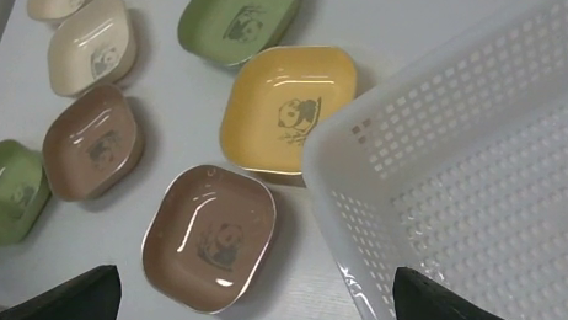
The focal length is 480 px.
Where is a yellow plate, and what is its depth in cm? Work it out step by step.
Position in the image: (288, 88)
Endpoints: (239, 165), (323, 46)
Size in pixels = √((323 − 239)² + (165 − 46)²) = 146 px
True size ≈ 15.2 cm
Depth = focal length × true size / size in pixels = 480 × 15.2 / 146 = 50.0 cm
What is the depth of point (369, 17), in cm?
52.4
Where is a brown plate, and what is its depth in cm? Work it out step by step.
Position in the image: (208, 238)
Endpoints: (178, 300), (239, 174)
Size in pixels = √((239 − 178)² + (300 − 174)²) = 140 px
True size ≈ 14.6 cm
Depth = focal length × true size / size in pixels = 480 × 14.6 / 140 = 50.1 cm
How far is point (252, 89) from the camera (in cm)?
53.8
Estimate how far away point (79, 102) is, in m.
0.640
